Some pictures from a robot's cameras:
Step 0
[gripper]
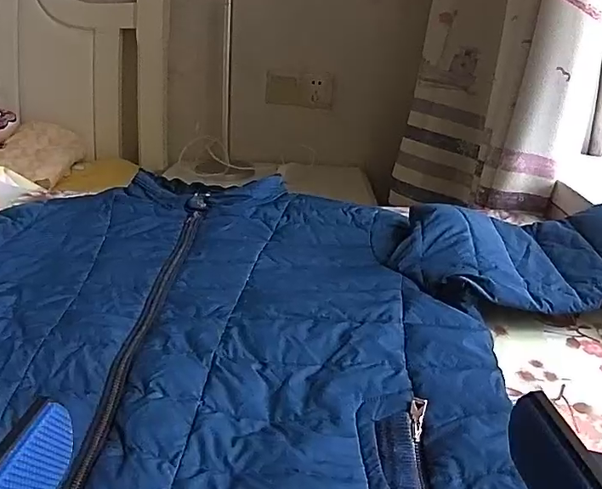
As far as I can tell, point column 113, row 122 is 1320 millimetres from the camera.
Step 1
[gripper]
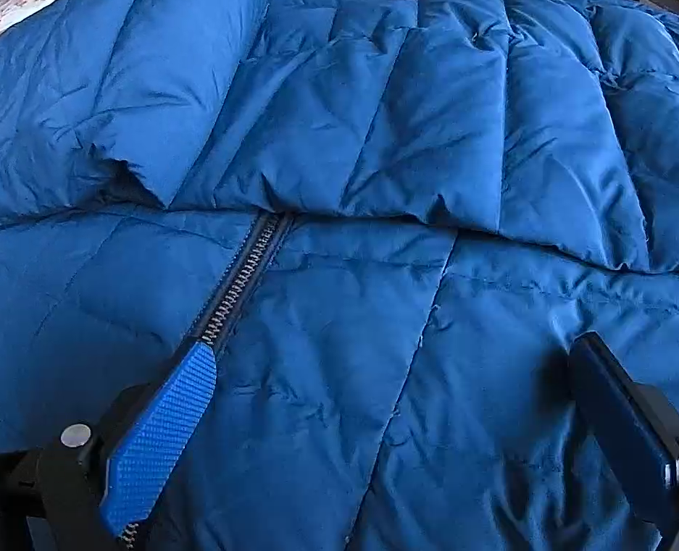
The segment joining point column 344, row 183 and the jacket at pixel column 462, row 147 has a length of 44 millimetres.
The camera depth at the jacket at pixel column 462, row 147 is 150 millimetres.
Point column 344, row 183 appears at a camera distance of 156 millimetres.
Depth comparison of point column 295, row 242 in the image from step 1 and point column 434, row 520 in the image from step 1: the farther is point column 295, row 242 in the image from step 1.
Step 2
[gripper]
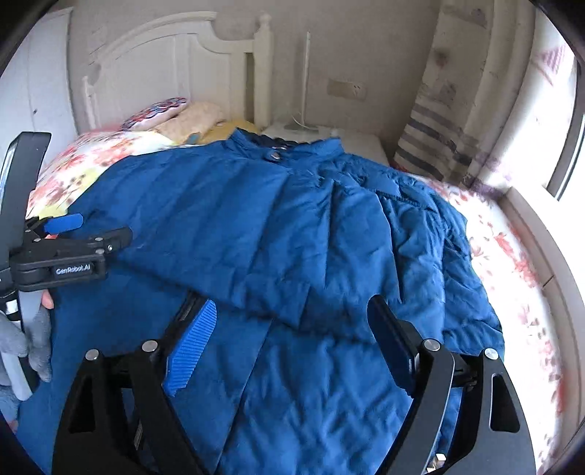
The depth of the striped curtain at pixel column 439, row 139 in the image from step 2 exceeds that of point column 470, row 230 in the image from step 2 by 314 millimetres.
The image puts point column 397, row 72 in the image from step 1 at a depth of 183 millimetres.
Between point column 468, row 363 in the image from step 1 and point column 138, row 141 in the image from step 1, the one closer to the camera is point column 468, row 363 in the image from step 1.
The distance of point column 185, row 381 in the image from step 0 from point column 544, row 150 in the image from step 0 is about 565 millimetres.
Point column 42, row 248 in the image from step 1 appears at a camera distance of 168 millimetres.
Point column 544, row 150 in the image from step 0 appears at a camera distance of 652 millimetres.
